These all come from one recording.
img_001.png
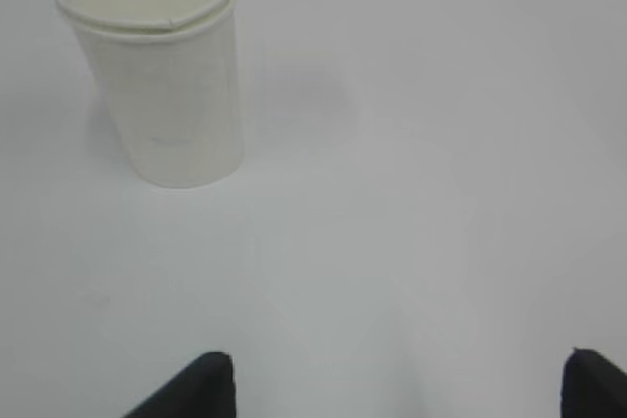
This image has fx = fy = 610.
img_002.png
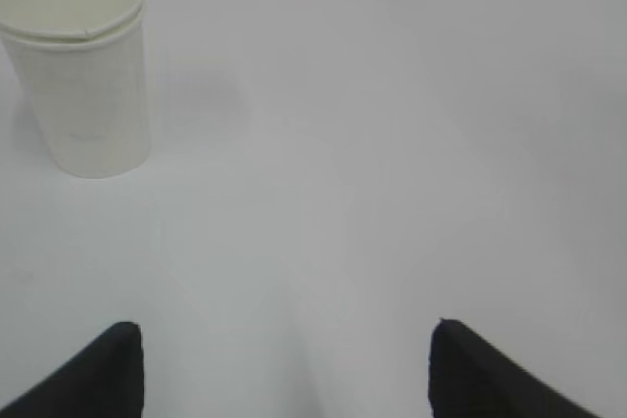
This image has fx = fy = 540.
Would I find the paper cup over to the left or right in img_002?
left
